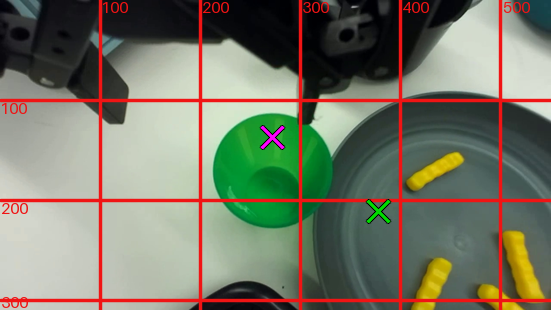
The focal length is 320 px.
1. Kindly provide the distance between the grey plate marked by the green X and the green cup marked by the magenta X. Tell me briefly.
Roughly 11.6 cm in a straight line.
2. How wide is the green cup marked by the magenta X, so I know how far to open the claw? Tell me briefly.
Close to 8.2 cm.
